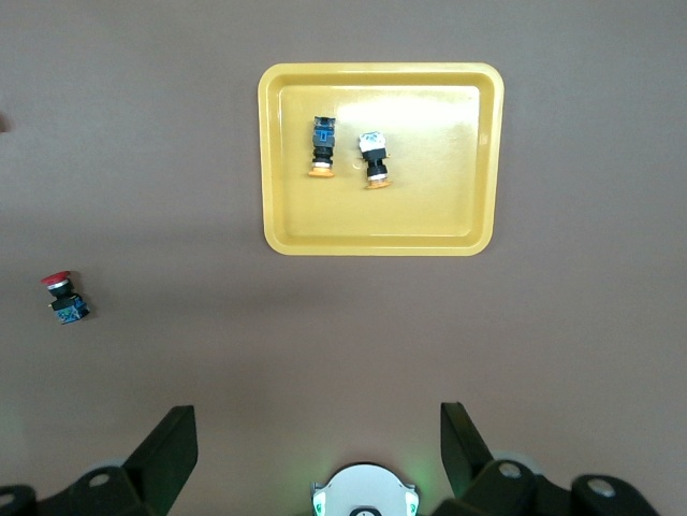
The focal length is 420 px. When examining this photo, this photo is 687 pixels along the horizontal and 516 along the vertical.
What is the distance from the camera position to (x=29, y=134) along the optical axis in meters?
0.61

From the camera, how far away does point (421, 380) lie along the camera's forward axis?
2.258ft

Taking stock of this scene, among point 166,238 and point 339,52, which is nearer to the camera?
point 339,52

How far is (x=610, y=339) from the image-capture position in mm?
659

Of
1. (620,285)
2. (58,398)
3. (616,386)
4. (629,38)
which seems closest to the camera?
(629,38)

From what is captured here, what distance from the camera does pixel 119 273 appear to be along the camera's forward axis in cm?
66.2

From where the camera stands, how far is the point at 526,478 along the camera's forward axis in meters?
0.10

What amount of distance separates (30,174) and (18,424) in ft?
1.48

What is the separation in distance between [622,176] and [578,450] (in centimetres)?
46.4

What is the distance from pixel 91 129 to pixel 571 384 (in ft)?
2.79

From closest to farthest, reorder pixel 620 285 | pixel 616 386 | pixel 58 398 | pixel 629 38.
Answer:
pixel 629 38, pixel 620 285, pixel 616 386, pixel 58 398

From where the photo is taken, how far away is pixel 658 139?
0.58 metres

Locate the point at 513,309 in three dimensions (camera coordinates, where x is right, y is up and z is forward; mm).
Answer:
(263, -78, 652)

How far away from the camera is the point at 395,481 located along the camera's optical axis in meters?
0.72

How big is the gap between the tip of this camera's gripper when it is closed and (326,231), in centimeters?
48.2

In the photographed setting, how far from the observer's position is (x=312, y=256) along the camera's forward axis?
644mm

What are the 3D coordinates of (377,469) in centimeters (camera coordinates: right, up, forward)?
(5.5, -36.9, 72.9)

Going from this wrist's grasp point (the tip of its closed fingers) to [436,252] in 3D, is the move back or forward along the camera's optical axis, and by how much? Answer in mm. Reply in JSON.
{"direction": "forward", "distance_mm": 451}

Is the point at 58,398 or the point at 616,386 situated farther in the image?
the point at 58,398

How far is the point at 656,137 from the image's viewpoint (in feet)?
1.91

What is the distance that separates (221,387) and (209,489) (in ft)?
0.71

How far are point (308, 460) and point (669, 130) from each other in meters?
0.77

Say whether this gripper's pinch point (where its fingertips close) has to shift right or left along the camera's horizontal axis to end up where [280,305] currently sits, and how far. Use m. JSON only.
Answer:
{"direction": "left", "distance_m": 0.094}

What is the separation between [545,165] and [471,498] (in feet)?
1.97

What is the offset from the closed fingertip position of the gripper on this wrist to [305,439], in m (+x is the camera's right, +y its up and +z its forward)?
(-0.061, -0.254, 0.561)

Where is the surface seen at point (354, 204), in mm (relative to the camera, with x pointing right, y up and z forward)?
(13, 82, 624)
